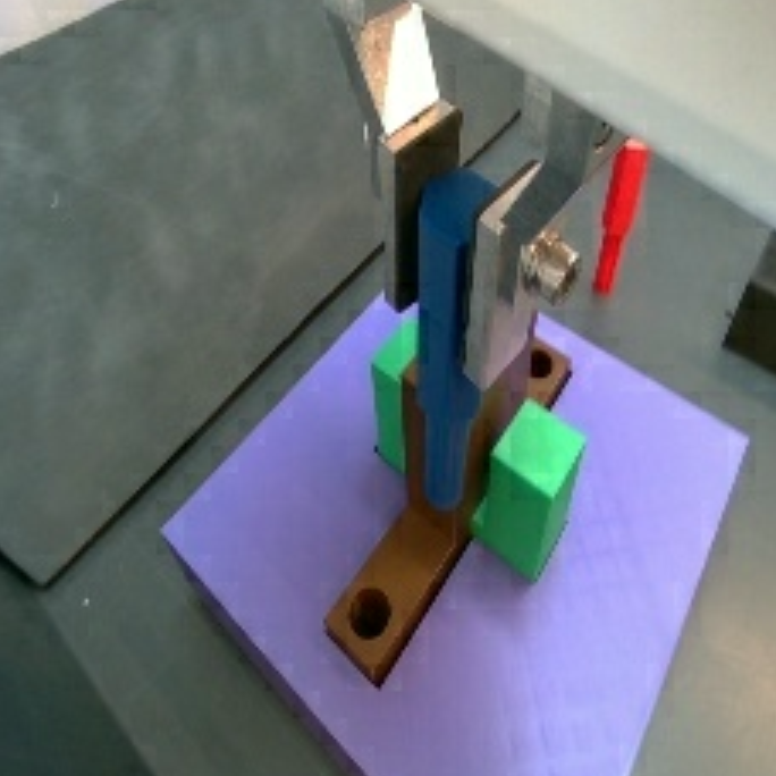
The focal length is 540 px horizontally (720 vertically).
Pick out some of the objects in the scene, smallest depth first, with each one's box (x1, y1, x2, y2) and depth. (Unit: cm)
1. green block: [473, 402, 585, 582], 23.5 cm
2. green block: [371, 320, 419, 473], 25.6 cm
3. brown plastic bracket: [327, 340, 572, 688], 26.1 cm
4. red plastic peg: [592, 140, 650, 296], 37.2 cm

